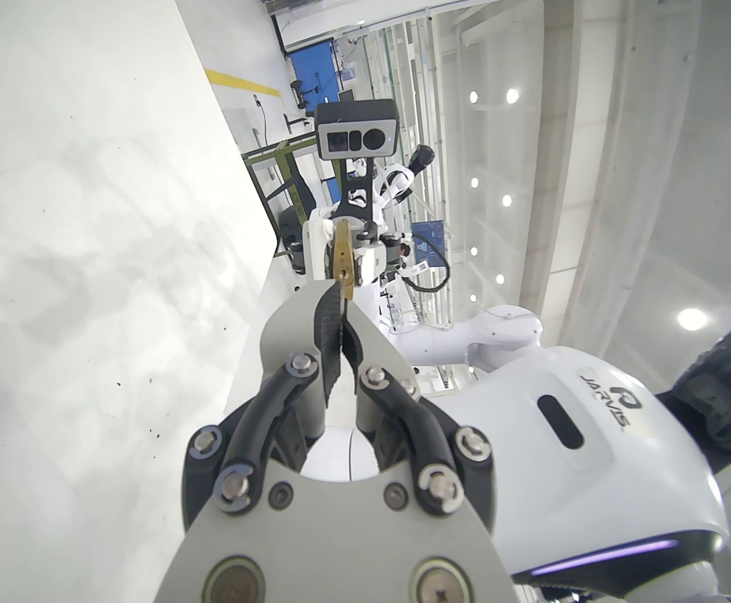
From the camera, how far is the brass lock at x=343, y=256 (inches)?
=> About 6.1 in.
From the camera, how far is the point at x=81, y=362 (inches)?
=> About 7.6 in.
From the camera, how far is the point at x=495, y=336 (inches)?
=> About 20.0 in.
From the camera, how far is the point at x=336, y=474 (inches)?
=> About 14.0 in.
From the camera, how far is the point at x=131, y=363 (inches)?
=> About 9.3 in.
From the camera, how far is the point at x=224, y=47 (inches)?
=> About 88.9 in.
